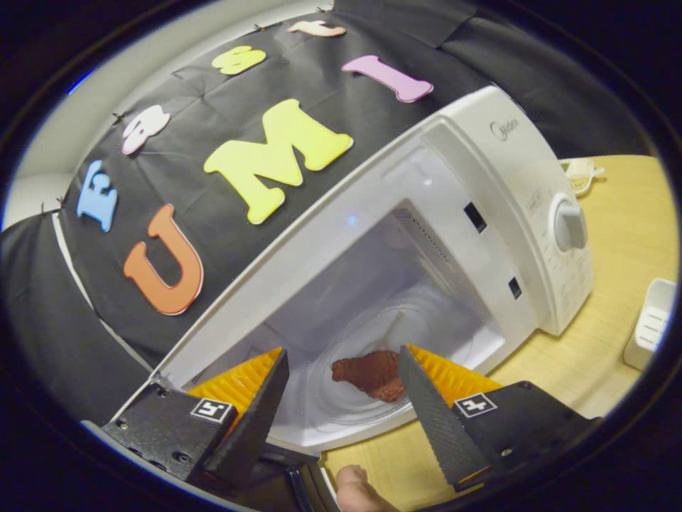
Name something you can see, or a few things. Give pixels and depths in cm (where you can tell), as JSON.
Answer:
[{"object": "knob", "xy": [568, 225]}, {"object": "glass plate", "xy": [330, 412]}, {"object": "microwave oven", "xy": [442, 235], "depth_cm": 14.1}]

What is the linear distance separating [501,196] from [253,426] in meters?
0.19

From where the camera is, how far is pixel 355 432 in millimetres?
179

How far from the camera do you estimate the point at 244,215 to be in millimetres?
555

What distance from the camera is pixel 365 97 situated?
1.641 ft

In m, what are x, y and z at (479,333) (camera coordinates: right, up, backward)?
(0.149, -0.092, -0.195)

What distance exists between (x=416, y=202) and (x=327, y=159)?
475 millimetres

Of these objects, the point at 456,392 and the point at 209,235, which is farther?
the point at 209,235

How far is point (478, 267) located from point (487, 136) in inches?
4.18

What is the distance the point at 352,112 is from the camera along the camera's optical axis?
0.51 metres

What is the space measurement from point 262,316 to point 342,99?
668 millimetres

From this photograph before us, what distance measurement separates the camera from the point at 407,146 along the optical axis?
4.87 inches

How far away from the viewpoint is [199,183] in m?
0.55

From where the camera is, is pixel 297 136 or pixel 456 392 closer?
pixel 456 392

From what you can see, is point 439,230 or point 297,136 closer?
point 439,230

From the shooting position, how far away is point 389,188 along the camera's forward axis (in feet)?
0.42

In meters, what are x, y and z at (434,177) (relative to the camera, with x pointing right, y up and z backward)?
(0.060, 0.057, -0.128)

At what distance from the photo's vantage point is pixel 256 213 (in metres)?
0.55
